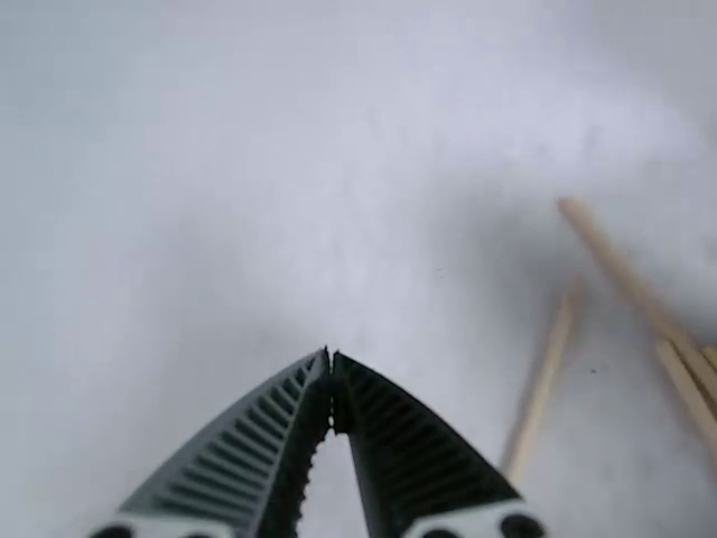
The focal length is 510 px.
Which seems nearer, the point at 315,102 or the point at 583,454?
the point at 583,454

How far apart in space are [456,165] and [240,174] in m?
0.087

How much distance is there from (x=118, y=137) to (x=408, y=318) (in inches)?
6.01

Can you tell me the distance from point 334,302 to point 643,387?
101 millimetres

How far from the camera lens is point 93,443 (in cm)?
18.0

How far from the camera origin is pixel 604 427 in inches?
6.02

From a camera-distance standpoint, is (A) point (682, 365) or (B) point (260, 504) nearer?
(B) point (260, 504)

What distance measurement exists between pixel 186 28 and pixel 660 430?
0.250m

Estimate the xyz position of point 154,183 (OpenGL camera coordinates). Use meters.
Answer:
(-0.081, 0.033, -0.214)

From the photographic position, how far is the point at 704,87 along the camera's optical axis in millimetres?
187

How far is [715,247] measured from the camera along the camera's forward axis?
0.548 feet

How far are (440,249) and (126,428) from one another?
0.420ft

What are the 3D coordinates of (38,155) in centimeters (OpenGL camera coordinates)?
(-14.0, 4.9, -23.2)

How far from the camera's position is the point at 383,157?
200 mm

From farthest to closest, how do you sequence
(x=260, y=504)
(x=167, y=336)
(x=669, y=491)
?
1. (x=167, y=336)
2. (x=669, y=491)
3. (x=260, y=504)

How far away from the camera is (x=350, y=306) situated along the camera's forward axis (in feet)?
0.592

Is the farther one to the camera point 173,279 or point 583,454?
point 173,279

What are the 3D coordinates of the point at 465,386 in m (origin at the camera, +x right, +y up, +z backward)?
(0.038, -0.040, -0.164)

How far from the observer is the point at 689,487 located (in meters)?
0.146

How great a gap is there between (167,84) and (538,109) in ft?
0.526

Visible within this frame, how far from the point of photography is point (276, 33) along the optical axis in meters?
0.231

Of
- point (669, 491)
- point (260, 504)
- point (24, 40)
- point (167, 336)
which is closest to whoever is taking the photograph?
point (260, 504)

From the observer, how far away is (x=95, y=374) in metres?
0.189
